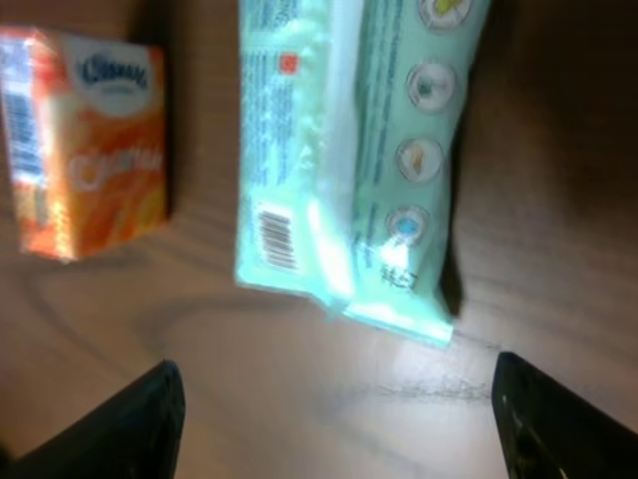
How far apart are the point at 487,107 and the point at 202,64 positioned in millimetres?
105

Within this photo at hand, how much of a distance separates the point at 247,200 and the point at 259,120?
1.10 inches

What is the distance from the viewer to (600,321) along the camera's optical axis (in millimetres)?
129

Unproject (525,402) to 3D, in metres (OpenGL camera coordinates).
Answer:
(0.036, -0.028, -0.074)

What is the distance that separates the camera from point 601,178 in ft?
0.393

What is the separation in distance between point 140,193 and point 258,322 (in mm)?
72

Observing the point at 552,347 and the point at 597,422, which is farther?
the point at 552,347

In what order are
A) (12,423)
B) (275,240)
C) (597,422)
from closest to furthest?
(597,422), (275,240), (12,423)

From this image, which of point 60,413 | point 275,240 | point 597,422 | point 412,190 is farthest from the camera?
point 60,413

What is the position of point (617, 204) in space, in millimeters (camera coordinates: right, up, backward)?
(85, 10, -120)

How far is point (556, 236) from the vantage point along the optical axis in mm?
128

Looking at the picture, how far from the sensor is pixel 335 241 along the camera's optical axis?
134 millimetres

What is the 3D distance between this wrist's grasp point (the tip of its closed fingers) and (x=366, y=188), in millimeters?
58

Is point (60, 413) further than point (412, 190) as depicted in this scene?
Yes

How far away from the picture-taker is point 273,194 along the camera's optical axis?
0.139 m

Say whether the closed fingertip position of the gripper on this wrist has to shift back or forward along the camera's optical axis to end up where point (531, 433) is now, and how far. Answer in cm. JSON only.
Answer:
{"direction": "back", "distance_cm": 2.2}

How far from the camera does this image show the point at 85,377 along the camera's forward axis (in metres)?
0.256

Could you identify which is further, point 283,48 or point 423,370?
point 423,370

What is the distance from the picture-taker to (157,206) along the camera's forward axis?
0.182m

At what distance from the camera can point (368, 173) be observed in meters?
0.122

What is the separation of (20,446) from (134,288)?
0.201 m

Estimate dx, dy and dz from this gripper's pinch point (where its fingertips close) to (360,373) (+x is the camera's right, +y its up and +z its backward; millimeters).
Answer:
(15, -19, -78)

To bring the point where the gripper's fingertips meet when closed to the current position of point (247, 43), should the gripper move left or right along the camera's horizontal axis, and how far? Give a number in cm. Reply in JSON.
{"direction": "left", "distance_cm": 2.3}

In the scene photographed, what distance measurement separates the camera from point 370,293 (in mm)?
139

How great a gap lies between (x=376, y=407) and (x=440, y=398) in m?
0.027

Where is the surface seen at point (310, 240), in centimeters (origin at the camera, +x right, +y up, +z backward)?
(-0.3, 0.0, -13.9)

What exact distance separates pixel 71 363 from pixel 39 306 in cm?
3.8
